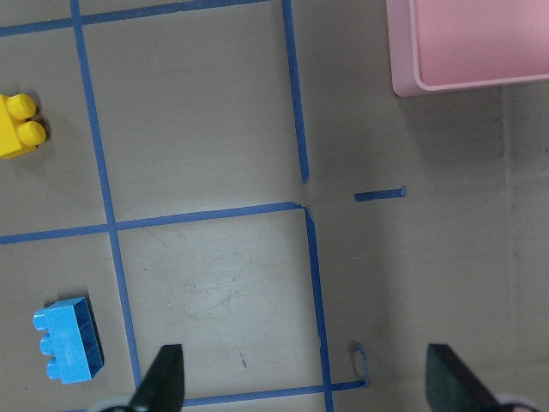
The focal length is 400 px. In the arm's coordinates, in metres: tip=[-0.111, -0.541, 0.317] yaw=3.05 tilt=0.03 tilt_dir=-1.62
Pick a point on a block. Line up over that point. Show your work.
Block: at (69, 341)
Spot straight below the gripper: (289, 232)
Error right in the picture: about -0.263 m
Error up in the picture: about -0.119 m
Picture right, in the arm's axes = (cos(yaw), sin(yaw)) = (cos(3.05), sin(3.05)) = (-0.996, 0.091)
Picture up, in the arm's axes = (-sin(yaw), cos(yaw)) = (-0.091, -0.996)
Move = error right * picture right + error up * picture up = -0.263 * (-0.996, 0.091) + (-0.119) * (-0.091, -0.996) = (0.273, 0.095) m
Goal = tip + move = (-0.111, -0.541) + (0.273, 0.095) = (0.162, -0.446) m
Length of the move = sqrt(0.273^2 + 0.095^2) = 0.289 m
Lined up already (within 0.02 m)? 0.289 >= 0.02, so no
